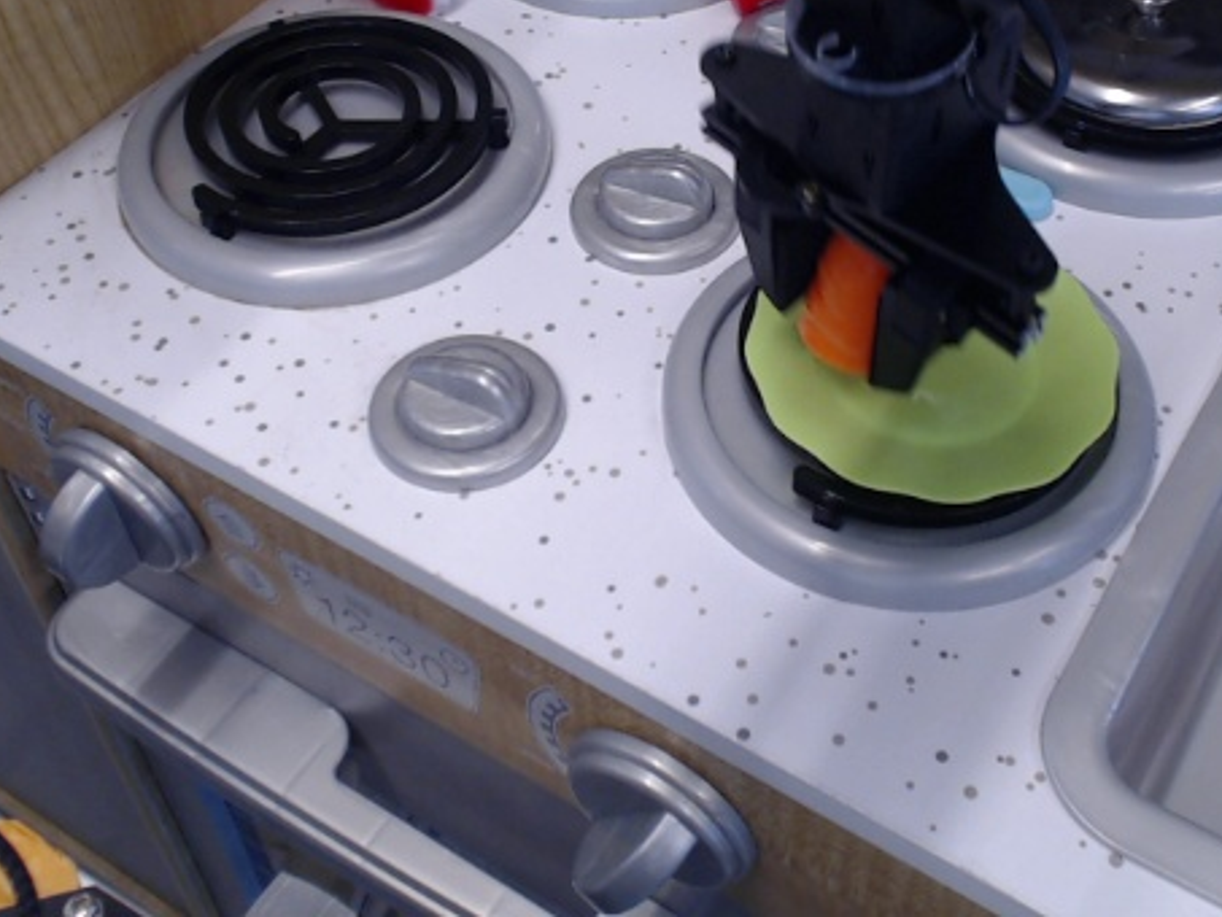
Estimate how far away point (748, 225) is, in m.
0.41
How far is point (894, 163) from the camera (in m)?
0.35
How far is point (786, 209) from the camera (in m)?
0.41
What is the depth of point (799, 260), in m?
0.43
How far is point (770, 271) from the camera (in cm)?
42.3
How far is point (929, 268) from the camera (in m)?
0.38
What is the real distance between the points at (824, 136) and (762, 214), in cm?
4.3
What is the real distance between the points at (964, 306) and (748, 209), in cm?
6.1
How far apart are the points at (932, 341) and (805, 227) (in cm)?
5.6
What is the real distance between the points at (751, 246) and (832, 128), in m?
0.07
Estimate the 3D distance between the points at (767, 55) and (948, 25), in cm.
7.2
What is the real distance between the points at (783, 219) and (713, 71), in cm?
4.3
